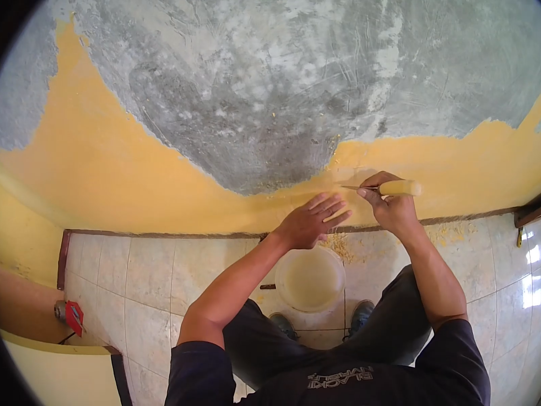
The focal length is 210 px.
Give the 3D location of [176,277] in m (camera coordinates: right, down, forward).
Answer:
(-0.473, 0.361, 0.905)

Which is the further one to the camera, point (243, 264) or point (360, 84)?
point (243, 264)

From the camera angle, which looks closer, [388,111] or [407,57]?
[407,57]

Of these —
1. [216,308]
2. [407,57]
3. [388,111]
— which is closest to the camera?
[407,57]

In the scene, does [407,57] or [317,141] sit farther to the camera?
[317,141]

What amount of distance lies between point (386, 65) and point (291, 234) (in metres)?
0.35

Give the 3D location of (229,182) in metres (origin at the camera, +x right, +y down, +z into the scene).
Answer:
(-0.089, -0.043, 0.447)

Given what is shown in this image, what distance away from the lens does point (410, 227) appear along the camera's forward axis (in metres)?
0.27

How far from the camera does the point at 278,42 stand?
16.8 cm

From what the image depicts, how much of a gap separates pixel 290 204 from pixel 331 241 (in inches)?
13.03

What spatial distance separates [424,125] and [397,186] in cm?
12.6

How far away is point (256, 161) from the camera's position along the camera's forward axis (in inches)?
14.63

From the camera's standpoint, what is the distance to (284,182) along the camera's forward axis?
1.442 feet

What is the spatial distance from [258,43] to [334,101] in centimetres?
12.2

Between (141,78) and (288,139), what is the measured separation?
24.0 centimetres

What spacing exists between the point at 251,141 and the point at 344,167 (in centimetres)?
18.2

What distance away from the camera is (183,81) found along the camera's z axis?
0.691ft

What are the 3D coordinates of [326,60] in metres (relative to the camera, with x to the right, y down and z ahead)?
(0.057, -0.156, 0.182)

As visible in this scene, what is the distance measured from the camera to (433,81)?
16.7cm

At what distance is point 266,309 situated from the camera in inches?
28.92

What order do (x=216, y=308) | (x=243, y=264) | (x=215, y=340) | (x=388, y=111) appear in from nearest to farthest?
(x=388, y=111)
(x=215, y=340)
(x=216, y=308)
(x=243, y=264)

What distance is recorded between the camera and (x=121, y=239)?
109.8cm

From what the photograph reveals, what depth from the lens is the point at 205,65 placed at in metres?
0.19
